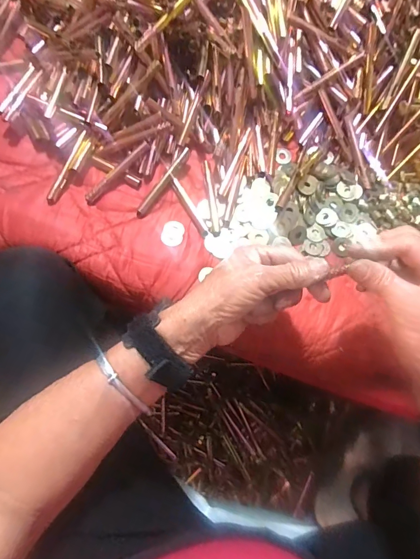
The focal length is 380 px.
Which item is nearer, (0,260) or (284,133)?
(0,260)

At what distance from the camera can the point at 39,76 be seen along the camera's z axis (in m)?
0.424

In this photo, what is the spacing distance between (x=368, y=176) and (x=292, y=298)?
215 millimetres

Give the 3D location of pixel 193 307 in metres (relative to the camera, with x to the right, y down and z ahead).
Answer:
(-0.013, 0.022, 0.302)

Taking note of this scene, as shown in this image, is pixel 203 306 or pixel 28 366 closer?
pixel 203 306

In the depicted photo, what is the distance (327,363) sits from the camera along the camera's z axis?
1.318 feet

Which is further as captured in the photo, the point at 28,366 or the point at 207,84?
the point at 207,84

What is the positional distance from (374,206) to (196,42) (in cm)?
26.3

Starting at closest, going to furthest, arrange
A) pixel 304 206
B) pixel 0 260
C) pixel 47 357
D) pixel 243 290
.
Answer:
1. pixel 243 290
2. pixel 0 260
3. pixel 47 357
4. pixel 304 206

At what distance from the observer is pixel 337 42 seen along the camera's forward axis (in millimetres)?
428

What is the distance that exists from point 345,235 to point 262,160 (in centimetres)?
12.8

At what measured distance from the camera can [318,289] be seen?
32.0 centimetres

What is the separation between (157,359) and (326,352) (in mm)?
193

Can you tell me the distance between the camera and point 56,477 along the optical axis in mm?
278

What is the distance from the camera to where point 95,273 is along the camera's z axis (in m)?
0.396

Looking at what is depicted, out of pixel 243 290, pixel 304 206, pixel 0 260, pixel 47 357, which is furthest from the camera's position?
pixel 304 206

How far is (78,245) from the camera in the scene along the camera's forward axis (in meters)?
0.398

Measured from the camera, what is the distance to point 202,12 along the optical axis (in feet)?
1.317

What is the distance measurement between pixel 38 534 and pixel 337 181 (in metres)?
0.447

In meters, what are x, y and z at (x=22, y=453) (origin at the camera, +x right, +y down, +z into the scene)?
(-0.137, 0.127, 0.276)

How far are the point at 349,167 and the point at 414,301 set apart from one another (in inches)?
8.89

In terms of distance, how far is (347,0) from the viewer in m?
0.410

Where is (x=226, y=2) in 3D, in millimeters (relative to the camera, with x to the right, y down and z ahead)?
(19, -323, 442)
